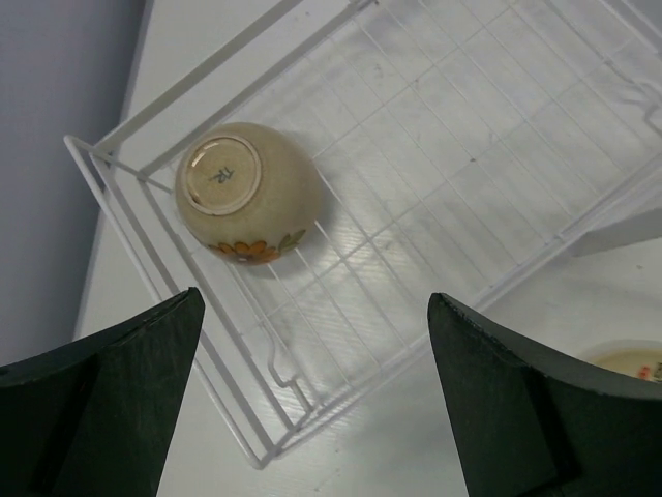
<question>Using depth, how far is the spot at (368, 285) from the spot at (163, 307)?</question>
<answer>25.5 centimetres</answer>
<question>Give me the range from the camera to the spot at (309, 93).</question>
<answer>40.3 centimetres</answer>
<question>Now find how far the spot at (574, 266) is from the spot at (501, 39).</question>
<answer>22.1 centimetres</answer>
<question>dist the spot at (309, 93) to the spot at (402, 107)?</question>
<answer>9.3 centimetres</answer>
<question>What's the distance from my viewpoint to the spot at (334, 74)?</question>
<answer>40.1 centimetres</answer>
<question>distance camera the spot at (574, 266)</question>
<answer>34.0 centimetres</answer>
